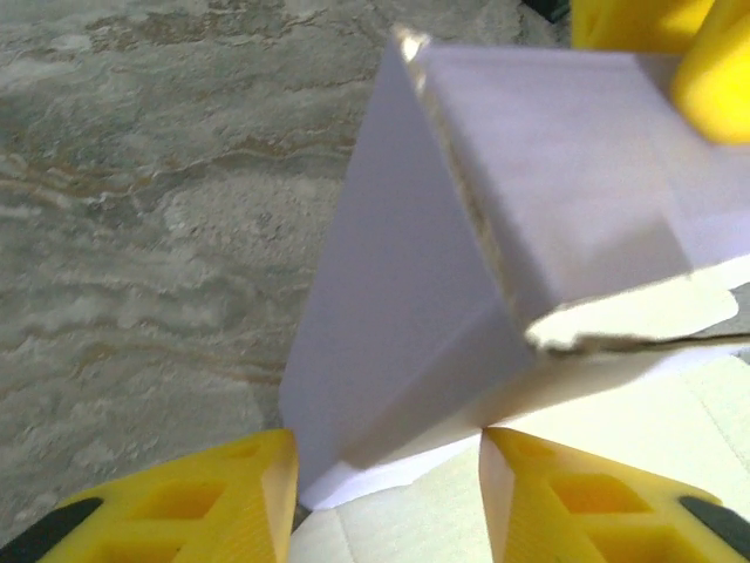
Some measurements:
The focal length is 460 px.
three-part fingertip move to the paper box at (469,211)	Right by 0.8 cm; up by 5.7 cm; back by 2.1 cm
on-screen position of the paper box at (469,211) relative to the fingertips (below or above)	Above
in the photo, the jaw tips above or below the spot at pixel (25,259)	Below
